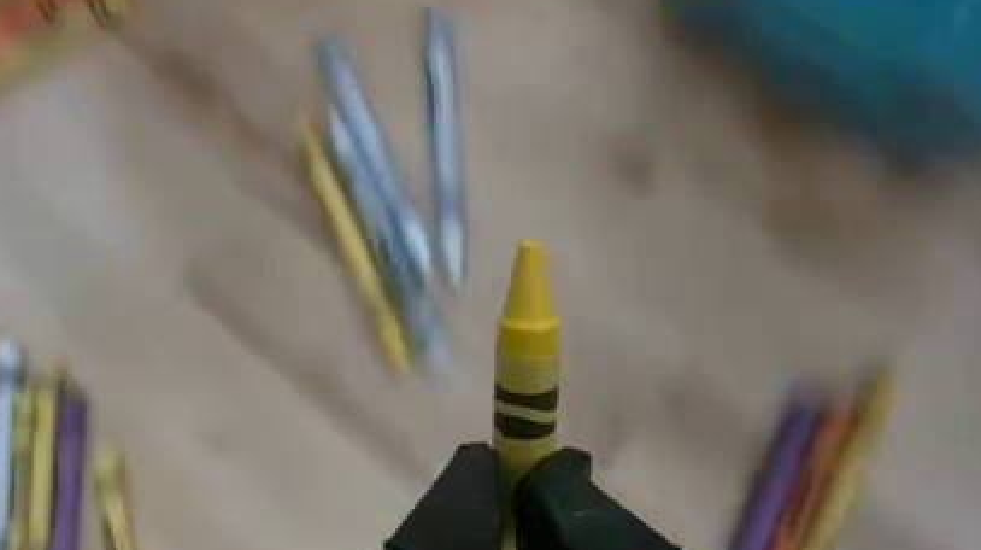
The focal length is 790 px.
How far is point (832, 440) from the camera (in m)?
0.23
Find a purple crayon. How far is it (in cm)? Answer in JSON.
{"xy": [75, 404], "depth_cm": 28.0}
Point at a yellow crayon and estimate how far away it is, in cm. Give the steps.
Pixel: (321, 174)
Edge pixels: (301, 120), (404, 372)
Span in pixels = √((404 - 301)² + (372 - 120)²) = 272 px
Real span ≈ 9.4 cm
Distance from the camera = focal length × real span / span in pixels = 790 × 9.4 / 272 = 27.3 cm
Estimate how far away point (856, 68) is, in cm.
19.9
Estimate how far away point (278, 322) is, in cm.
27.0
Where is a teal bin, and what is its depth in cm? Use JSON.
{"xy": [965, 37], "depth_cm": 23.1}
